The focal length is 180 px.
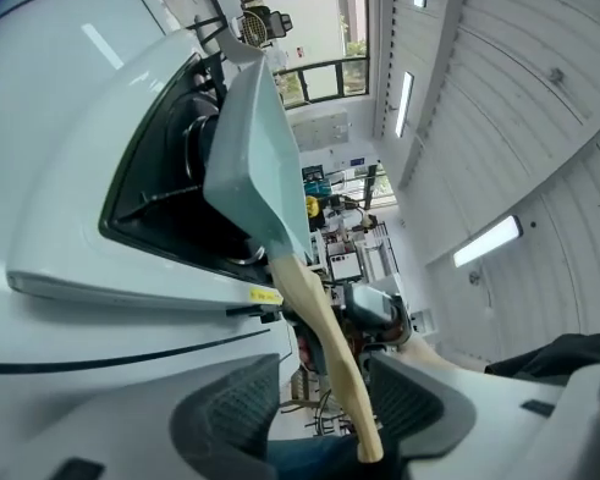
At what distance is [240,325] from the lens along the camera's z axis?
11.86 inches

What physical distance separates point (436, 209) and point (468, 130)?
1.48 metres

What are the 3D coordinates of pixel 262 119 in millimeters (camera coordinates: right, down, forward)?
(-53, -163, 232)

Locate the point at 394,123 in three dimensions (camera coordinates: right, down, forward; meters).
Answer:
(1.972, -2.634, 3.495)

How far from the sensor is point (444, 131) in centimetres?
216.7

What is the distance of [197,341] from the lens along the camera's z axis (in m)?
0.21

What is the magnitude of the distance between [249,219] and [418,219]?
169.61 inches

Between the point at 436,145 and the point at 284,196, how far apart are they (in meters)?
3.47

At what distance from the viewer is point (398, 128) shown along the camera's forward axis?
2.88 m

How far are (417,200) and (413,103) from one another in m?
1.92

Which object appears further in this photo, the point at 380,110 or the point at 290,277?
the point at 380,110

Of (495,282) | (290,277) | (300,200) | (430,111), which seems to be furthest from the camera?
(430,111)

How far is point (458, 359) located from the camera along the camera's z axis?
2.26 meters

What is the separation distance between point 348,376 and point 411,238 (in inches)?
162.62

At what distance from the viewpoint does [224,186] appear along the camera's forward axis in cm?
9.4

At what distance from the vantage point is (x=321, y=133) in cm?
414.7

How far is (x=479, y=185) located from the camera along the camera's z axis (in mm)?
1716

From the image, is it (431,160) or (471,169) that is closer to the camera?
(471,169)

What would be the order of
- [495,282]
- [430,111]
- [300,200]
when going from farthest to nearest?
1. [430,111]
2. [495,282]
3. [300,200]

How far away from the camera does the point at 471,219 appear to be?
1966 mm

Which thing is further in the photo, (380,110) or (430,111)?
(380,110)

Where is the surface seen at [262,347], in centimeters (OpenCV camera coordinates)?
(-8.4, 22.1, 34.4)

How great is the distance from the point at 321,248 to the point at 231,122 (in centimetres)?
256.1
